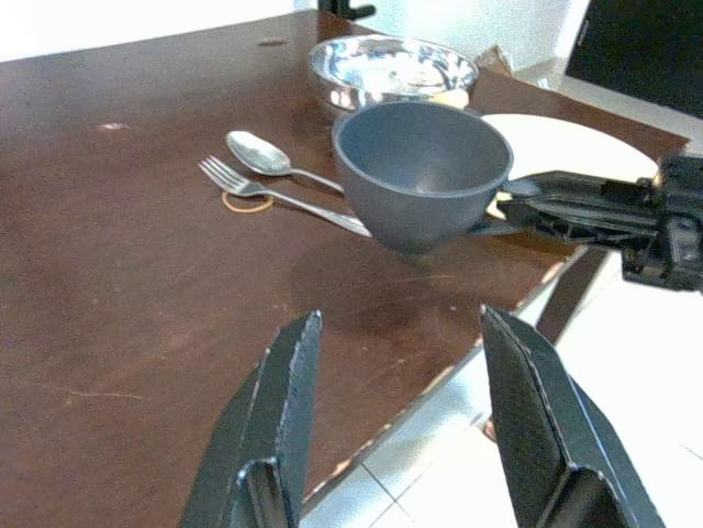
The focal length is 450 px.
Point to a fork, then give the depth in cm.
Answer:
[280, 198], 38.6 cm

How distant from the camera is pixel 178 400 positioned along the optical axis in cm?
23.6

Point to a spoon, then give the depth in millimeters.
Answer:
(269,158), 416 millimeters

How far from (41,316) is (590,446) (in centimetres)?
31.5

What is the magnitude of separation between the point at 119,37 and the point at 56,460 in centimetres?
73.0

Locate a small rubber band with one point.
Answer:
(244,202)

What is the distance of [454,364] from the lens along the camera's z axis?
0.270m

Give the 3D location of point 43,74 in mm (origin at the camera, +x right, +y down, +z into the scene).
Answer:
(-409, -246, 588)

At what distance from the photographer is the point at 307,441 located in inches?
3.41

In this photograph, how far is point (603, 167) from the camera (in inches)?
17.77

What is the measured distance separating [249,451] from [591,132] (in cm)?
52.7

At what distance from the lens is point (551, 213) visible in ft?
0.835

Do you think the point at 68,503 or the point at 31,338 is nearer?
the point at 68,503

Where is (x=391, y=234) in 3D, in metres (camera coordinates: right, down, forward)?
(0.023, -0.017, 0.283)

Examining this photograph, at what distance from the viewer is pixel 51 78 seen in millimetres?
577

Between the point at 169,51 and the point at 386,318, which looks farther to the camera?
the point at 169,51

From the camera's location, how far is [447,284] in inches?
12.45

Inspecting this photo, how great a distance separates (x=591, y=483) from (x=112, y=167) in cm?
45.2

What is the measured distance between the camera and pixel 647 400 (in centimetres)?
101.5

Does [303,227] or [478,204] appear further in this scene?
[303,227]
